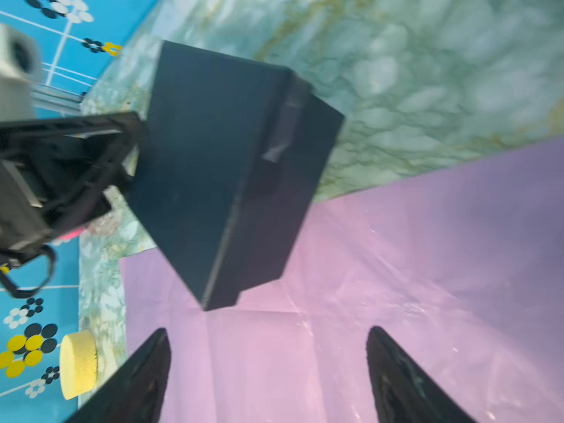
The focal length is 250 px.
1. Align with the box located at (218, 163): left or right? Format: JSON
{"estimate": "left"}
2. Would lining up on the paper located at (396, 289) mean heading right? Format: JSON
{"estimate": true}
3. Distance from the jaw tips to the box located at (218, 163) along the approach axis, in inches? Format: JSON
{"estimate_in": 2.9}
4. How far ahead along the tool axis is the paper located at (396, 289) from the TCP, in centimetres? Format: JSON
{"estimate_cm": 5.1}
